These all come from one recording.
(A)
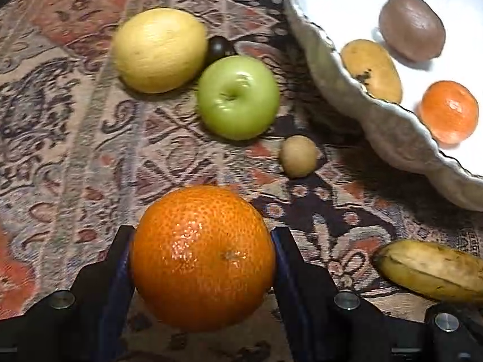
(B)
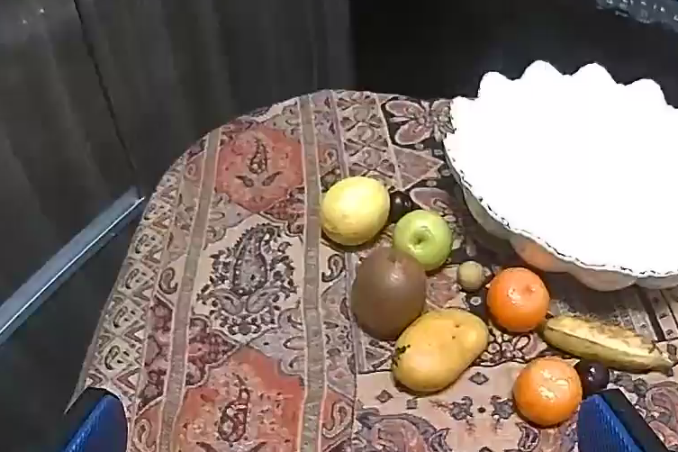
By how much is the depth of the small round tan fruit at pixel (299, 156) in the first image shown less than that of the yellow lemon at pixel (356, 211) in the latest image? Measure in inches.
10.0

